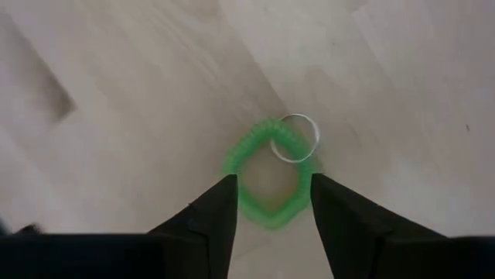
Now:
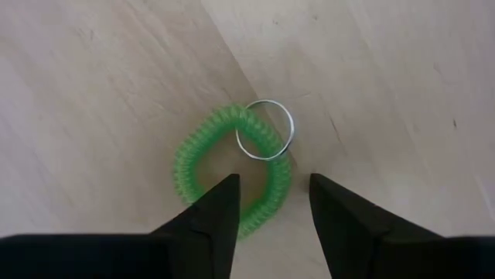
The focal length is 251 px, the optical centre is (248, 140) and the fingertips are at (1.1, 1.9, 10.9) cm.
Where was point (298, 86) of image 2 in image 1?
[321, 101]
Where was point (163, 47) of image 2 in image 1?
[212, 74]
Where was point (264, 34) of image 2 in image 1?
[291, 60]
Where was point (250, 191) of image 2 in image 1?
[285, 189]
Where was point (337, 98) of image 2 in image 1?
[355, 110]
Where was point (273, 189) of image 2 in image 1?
[303, 187]
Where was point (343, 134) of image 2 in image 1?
[362, 139]
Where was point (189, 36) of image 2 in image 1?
[231, 65]
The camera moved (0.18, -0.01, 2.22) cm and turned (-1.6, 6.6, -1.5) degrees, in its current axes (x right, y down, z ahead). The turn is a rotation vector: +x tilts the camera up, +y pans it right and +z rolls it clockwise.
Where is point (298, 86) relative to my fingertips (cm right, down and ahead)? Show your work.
Match in image 1: (321, 101)
Lens distortion: small
Without the rotation = (321, 101) rotated by (1.6, -6.6, 1.5) degrees = (292, 96)
Shift in y = 96 - 86 = 10 px
Pixels from centre = 96 - 140 = -44 px
Depth = (focal length * move down - pixels from centre * move ahead) / shift = (251 * (-0.01) - (-44) * 2.22) / 10 = (-2.51 - (-97.68)) / 10 = 95.17 / 10 = 9.5 cm
Right of the camera = (x - centre x) * depth / focal length = (298 - 248) * 9.5 / 251 = 1.9 cm
Down from the camera = (y - centre y) * depth / focal length = (86 - 140) * 9.5 / 251 = -2.0 cm
Offset = (right, down, depth) - fingertips = (1.9, -2.0, 9.5) - (1.1, 1.9, 10.9) = (0.8, -3.9, -1.4) cm
Would closing now pinch that exact spot? no
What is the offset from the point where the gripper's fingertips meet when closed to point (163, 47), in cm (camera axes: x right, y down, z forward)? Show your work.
Match in image 1: (212, 74)
Lens distortion: small
Without the rotation = (212, 74) rotated by (1.6, -6.6, 1.5) degrees = (183, 63)
Shift in x = 183 - 163 = 20 px
Pixels from centre = 183 - 248 = -65 px
Depth = (focal length * move right - pixels from centre * move ahead) / shift = (251 * 0.18 - (-65) * 2.22) / 20 = (45.18 - (-144.3)) / 20 = 189.48 / 20 = 9.5 cm
Right of the camera = (x - centre x) * depth / focal length = (163 - 248) * 9.5 / 251 = -3.2 cm
Down from the camera = (y - centre y) * depth / focal length = (47 - 140) * 9.5 / 251 = -3.5 cm
Offset = (right, down, depth) - fingertips = (-3.2, -3.5, 9.5) - (1.1, 1.9, 10.9) = (-4.3, -5.4, -1.4) cm
Would closing now pinch that exact spot? no
